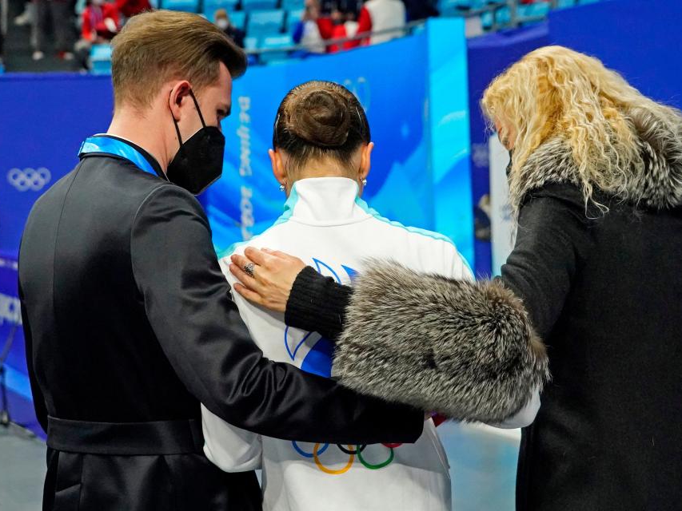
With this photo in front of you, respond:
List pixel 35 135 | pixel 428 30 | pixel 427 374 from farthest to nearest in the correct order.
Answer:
pixel 35 135 > pixel 428 30 > pixel 427 374

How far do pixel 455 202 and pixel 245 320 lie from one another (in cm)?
654

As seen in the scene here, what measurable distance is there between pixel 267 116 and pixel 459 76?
3641mm

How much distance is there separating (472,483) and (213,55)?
3179mm

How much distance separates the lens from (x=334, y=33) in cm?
1245

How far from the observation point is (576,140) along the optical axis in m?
1.55

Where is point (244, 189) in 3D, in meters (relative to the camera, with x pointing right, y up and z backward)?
(-1.24, 0.85, -11.40)

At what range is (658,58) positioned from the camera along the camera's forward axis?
5.16 m

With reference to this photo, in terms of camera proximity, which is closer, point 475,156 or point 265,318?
point 265,318

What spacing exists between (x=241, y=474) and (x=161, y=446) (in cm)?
18

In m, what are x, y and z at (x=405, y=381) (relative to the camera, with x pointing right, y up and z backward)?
(0.10, -0.20, -1.39)

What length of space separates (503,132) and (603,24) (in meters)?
4.17

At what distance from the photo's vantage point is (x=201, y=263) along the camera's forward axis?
1.40 metres

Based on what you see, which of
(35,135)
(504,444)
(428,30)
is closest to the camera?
(504,444)

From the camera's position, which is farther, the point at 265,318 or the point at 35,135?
the point at 35,135

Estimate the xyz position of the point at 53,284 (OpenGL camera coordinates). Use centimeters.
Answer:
(-50, -5, -154)

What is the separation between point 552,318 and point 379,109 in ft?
25.9

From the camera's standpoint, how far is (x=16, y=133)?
11.9 m

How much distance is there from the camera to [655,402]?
1.57m

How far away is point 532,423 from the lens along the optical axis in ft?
5.47

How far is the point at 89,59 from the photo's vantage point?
13053 mm

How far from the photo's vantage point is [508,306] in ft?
4.60
